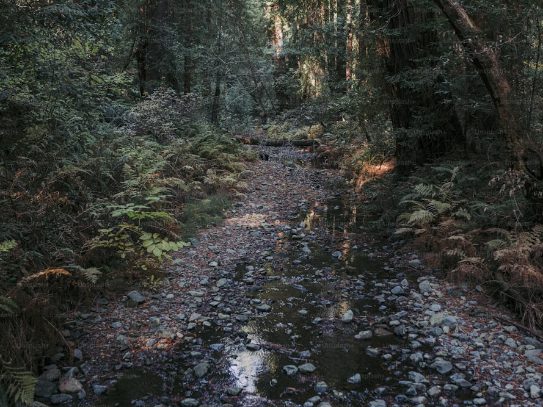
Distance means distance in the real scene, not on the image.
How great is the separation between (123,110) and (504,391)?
41.2ft

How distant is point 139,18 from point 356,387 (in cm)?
1522

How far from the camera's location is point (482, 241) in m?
6.08

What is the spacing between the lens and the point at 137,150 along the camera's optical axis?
941cm

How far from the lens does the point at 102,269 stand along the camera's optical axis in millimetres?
5740

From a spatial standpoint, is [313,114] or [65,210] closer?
[65,210]

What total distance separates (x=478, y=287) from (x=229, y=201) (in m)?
6.77

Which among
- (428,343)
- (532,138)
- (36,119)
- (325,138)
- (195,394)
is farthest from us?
(325,138)

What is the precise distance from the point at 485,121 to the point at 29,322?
9.10 meters

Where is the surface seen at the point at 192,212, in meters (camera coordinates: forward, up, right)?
(9.10, -0.21, -1.90)

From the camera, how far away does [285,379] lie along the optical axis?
13.1 ft

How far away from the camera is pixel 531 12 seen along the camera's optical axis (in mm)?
5286

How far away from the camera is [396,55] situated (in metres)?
9.30

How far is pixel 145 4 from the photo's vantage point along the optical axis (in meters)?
14.8

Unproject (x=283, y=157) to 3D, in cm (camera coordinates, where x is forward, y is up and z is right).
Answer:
(1790, 221, 59)

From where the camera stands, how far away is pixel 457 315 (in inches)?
201

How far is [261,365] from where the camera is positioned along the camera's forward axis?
4241 mm

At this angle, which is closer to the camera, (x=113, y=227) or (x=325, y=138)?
(x=113, y=227)

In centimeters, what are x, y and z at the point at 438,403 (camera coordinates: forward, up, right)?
(361, -193, 161)

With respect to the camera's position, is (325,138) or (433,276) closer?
(433,276)

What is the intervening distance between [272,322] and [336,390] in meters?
1.49

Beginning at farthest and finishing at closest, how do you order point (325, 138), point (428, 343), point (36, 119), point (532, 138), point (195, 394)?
point (325, 138) > point (36, 119) > point (532, 138) > point (428, 343) > point (195, 394)

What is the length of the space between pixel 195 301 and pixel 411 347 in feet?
10.2
